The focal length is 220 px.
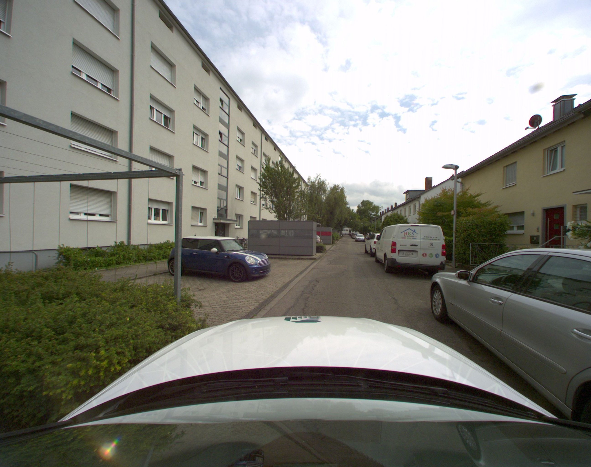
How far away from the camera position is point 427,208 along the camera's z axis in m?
13.4

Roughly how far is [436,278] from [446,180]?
27.8 m

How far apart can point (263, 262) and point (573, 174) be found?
12.5 meters

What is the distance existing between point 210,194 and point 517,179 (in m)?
19.2

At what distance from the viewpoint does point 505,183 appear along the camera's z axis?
494 inches

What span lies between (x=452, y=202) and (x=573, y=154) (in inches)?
173

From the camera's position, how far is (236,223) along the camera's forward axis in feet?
72.9

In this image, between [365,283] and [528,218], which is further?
[528,218]

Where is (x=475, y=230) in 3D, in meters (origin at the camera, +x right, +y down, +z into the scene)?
(7.02, -0.07, 8.82)

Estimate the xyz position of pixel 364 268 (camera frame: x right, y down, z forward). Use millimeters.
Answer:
(2793, 1546, 9563)

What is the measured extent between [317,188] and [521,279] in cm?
4355

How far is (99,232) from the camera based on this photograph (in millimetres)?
9617

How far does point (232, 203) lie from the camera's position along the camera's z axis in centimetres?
2067

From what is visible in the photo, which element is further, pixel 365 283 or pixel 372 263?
pixel 372 263

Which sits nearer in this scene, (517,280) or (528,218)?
(517,280)

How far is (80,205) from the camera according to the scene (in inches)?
359

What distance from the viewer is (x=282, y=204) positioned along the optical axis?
1898cm

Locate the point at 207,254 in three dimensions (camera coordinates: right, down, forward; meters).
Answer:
(-3.13, 0.74, 7.53)

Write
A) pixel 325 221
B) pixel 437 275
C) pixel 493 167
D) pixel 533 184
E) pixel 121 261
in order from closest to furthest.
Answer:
pixel 437 275
pixel 121 261
pixel 533 184
pixel 493 167
pixel 325 221

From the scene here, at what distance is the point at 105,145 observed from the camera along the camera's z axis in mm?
2029

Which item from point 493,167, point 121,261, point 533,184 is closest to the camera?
point 121,261

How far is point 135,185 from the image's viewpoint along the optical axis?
1117cm

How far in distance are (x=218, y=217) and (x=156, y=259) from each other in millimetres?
8537
